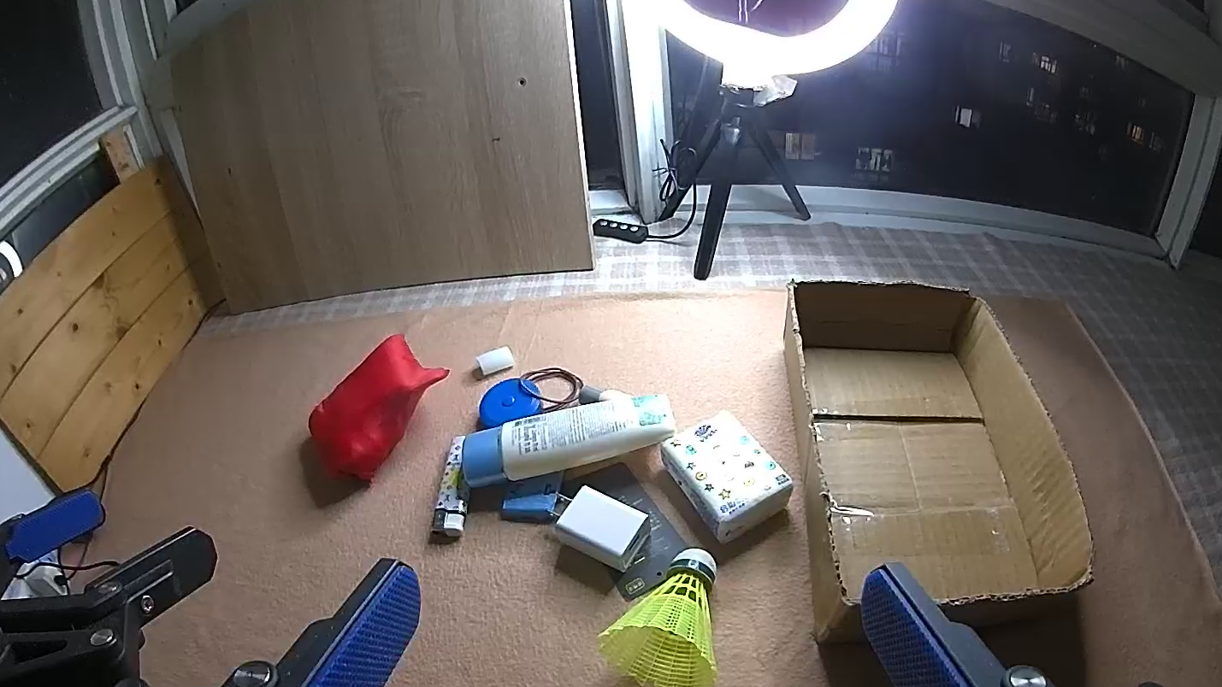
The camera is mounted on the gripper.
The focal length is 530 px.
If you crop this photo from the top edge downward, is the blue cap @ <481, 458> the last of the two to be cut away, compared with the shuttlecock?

no

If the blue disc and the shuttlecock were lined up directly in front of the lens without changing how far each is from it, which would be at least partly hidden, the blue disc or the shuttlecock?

the blue disc

